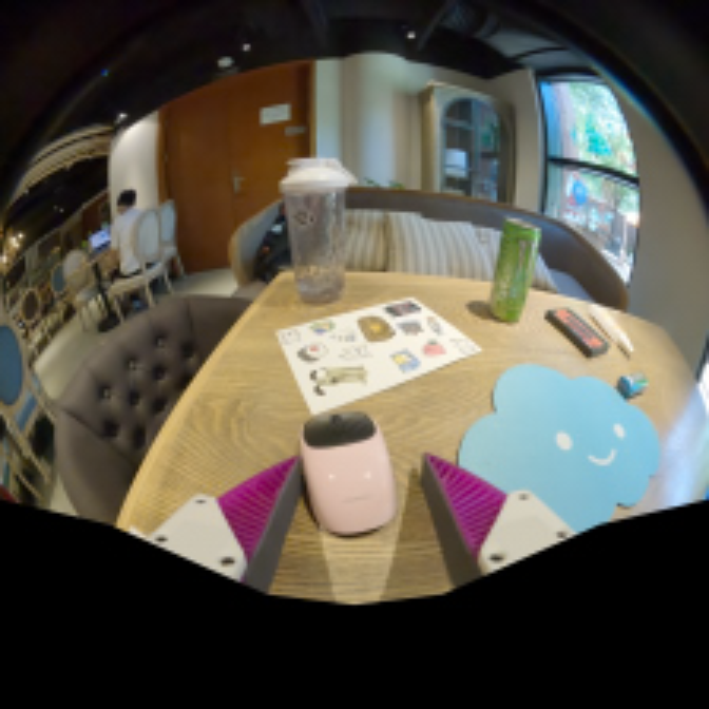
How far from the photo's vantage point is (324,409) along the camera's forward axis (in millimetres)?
250

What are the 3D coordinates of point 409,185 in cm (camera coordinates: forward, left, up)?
(234.1, -54.3, 167.0)

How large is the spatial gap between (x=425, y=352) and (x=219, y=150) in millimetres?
3224

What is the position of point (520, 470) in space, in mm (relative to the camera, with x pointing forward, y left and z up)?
(184, -137, -96)

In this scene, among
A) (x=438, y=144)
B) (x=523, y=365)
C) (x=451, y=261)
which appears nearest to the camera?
(x=523, y=365)

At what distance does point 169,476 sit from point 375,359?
0.245 m

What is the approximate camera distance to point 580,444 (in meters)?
0.191

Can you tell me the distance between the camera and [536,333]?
0.345m

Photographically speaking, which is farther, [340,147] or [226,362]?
[340,147]

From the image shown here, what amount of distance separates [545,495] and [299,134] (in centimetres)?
313.7

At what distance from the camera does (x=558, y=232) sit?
1.097 metres

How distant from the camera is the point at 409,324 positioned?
362 mm

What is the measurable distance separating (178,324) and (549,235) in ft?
5.521

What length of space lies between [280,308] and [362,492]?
32.7 cm

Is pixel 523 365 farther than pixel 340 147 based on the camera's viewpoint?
No

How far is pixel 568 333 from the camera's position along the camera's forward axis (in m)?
0.338

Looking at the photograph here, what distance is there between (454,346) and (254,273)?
3.447 feet

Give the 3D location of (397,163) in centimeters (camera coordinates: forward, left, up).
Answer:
(218.5, -40.7, 184.0)

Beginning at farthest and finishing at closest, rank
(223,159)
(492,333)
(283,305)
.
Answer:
(223,159)
(283,305)
(492,333)

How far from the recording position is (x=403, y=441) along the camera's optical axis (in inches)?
8.69

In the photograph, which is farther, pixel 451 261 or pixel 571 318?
pixel 451 261

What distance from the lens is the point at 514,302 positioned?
0.349 meters

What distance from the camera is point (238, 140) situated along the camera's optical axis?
206.1cm
